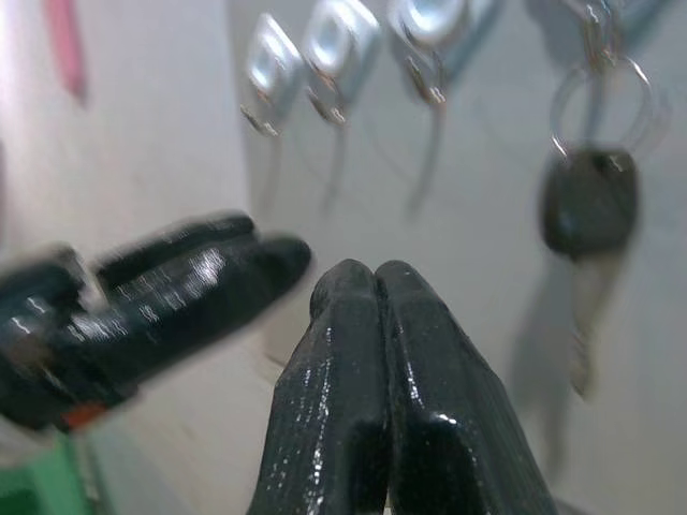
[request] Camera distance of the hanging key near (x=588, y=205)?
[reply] 13.7cm
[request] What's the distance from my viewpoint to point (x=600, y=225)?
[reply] 13.6cm
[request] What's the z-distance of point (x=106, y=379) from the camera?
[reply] 13.1cm
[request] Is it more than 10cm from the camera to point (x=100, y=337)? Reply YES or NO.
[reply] YES
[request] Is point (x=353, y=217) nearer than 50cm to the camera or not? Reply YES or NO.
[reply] YES
